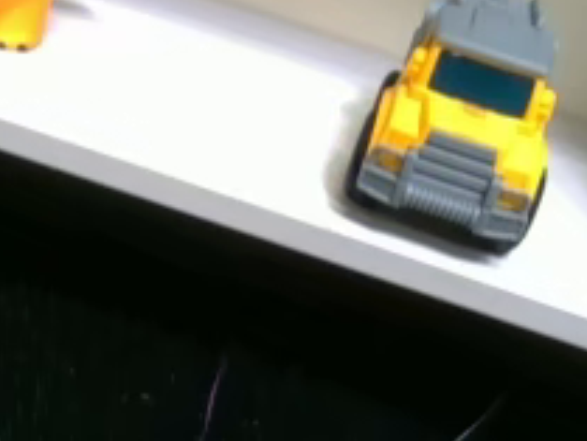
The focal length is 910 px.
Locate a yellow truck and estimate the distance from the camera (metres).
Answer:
(467, 102), 0.299 metres

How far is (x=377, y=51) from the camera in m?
0.472

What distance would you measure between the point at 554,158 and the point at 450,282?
135 millimetres

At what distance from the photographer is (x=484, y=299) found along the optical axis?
11.95 inches

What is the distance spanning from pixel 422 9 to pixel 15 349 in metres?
0.254

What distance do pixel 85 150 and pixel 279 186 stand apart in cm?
6.6

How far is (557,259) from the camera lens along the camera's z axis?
32.9 centimetres

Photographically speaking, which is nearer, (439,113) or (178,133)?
(439,113)

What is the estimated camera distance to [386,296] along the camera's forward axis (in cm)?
45.2

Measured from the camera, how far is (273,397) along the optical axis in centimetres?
36.3

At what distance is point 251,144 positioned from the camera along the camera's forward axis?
1.131ft

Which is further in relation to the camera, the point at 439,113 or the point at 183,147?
the point at 183,147

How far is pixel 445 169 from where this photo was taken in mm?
288

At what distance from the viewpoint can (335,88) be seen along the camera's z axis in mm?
417

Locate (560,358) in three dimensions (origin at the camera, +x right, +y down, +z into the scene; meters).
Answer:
(0.132, 0.068, 0.443)

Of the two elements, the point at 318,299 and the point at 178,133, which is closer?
the point at 178,133

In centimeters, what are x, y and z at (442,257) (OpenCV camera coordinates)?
(5.0, 1.3, 30.6)

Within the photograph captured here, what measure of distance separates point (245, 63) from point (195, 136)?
85 mm
